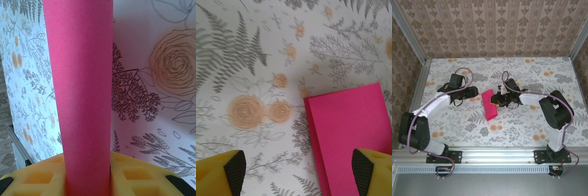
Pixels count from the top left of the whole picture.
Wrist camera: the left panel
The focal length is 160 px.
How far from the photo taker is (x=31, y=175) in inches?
2.58

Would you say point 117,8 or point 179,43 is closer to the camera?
point 179,43

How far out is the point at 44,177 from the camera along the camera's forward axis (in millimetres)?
68

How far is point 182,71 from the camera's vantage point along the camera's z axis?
9.8 centimetres

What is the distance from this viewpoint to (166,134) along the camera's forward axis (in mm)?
115

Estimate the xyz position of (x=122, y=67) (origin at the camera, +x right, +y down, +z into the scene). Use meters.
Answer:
(0.020, -0.024, 0.131)

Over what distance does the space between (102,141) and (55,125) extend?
208 millimetres

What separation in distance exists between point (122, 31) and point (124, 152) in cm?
10.5

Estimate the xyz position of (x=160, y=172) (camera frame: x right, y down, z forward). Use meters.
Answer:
(0.025, 0.030, 0.067)

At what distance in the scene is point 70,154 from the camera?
63mm

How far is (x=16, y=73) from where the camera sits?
37.0cm

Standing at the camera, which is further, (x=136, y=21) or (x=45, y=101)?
(x=45, y=101)

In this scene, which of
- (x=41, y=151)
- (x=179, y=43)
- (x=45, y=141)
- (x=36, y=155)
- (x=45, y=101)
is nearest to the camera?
(x=179, y=43)

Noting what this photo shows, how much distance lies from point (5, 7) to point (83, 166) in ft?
1.277

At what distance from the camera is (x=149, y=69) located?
0.372 ft

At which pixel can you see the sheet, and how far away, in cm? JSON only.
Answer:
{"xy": [79, 81], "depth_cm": 5.3}

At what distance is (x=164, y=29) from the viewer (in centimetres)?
10.0
